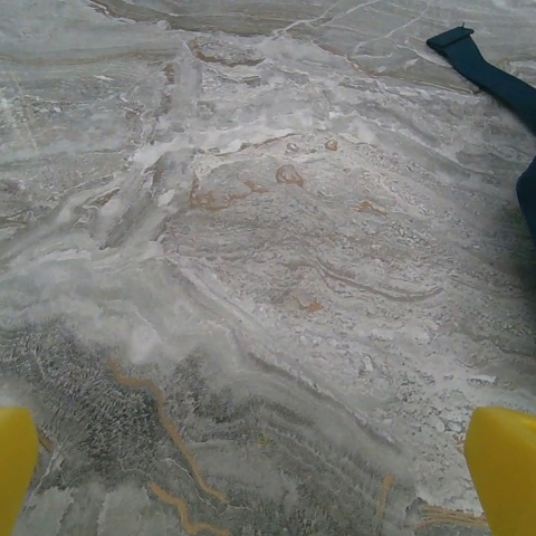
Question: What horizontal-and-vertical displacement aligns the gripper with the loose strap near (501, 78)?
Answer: Right 15.8 centimeters, up 5.9 centimeters.

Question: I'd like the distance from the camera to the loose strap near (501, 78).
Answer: 26.5 centimeters.

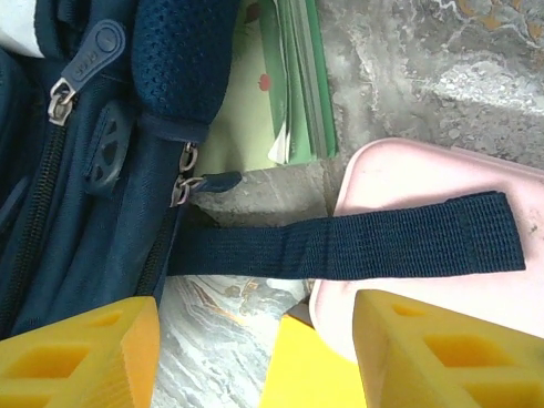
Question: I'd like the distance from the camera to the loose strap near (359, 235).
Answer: 15.9 centimeters.

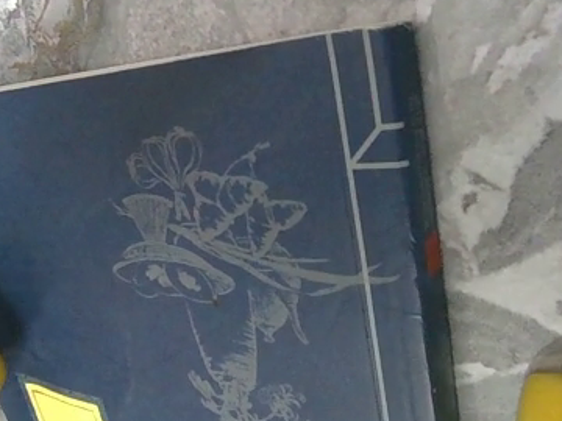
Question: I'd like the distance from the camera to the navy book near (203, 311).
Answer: 11.3 centimeters.

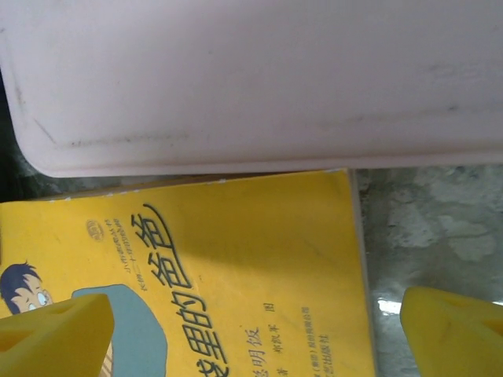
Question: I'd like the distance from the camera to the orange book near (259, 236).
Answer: 9.5 centimeters.

